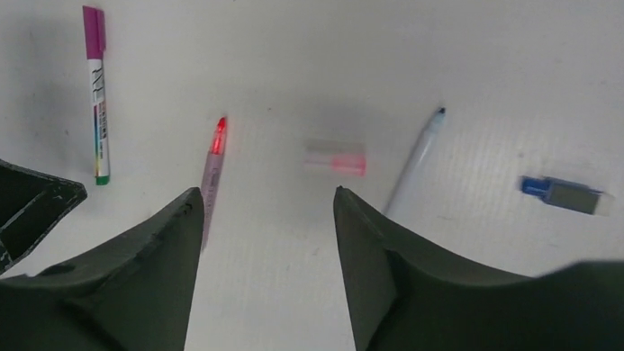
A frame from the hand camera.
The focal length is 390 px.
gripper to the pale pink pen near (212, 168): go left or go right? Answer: Left
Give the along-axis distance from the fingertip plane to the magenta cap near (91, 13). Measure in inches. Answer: 7.5 inches
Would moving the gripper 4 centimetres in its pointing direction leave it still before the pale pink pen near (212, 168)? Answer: Yep
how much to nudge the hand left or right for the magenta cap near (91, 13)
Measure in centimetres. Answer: Left 14.0 centimetres
